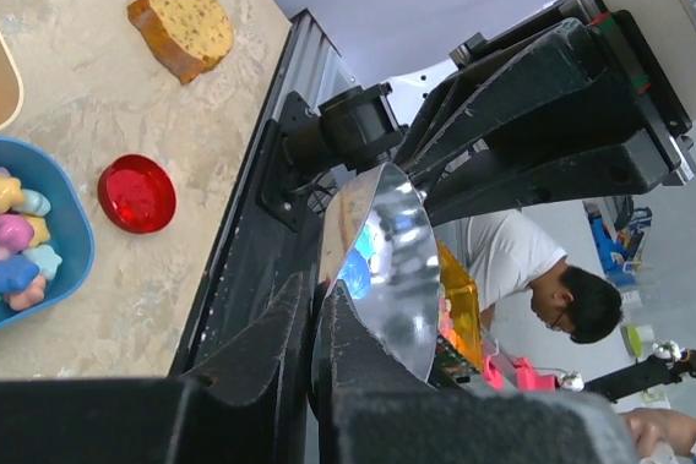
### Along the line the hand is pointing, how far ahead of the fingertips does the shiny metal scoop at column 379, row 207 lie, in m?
0.033 m

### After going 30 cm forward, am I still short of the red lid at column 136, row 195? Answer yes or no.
no

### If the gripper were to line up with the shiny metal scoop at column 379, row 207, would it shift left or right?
right

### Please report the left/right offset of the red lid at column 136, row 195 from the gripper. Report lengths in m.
left by 0.161 m

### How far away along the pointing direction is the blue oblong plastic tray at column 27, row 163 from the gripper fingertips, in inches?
5.3 in

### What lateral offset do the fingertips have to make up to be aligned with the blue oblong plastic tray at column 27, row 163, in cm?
left by 18.6 cm

